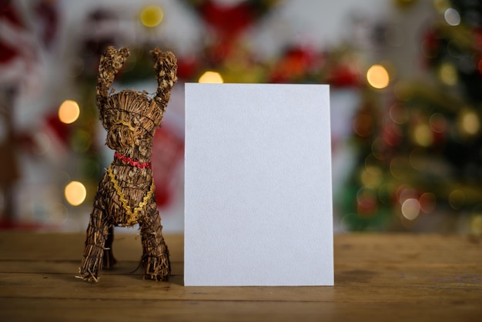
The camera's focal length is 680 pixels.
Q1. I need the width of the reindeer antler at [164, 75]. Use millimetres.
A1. 18

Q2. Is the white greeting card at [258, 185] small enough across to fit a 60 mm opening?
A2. No.

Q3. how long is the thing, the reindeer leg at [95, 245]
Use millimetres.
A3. 67

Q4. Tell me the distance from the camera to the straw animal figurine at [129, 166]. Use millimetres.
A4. 573

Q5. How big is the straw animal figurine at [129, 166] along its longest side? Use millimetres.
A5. 196

